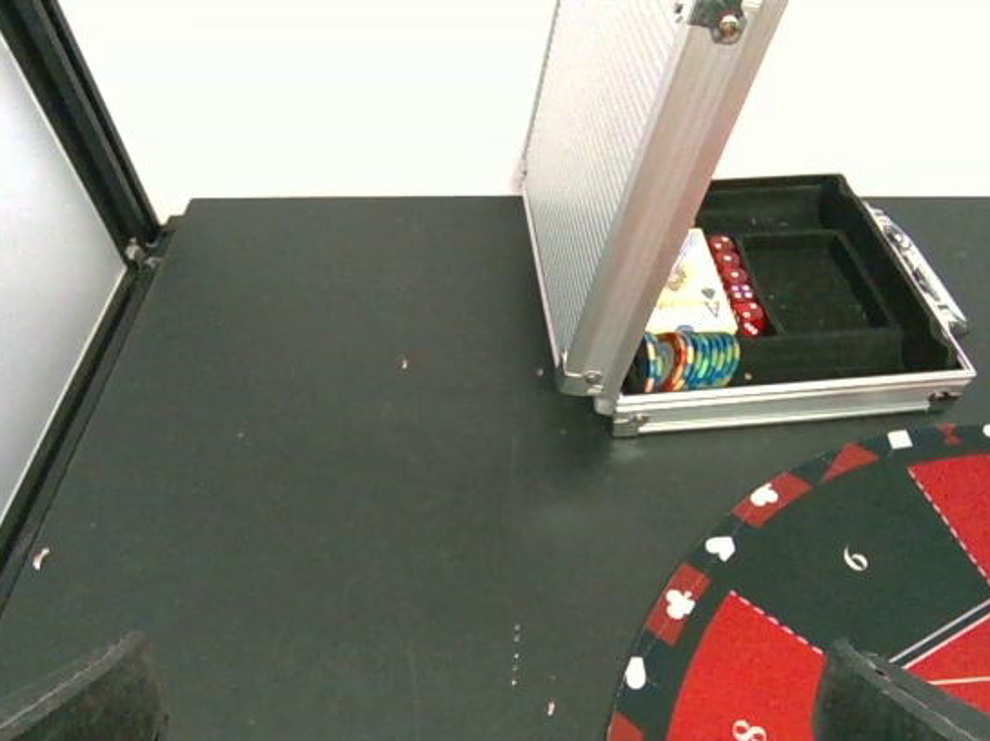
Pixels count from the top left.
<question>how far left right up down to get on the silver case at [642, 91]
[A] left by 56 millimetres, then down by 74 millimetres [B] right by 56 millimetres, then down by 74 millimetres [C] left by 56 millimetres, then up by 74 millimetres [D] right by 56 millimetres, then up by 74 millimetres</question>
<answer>D</answer>
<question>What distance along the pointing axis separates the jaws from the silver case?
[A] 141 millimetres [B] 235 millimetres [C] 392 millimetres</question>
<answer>B</answer>
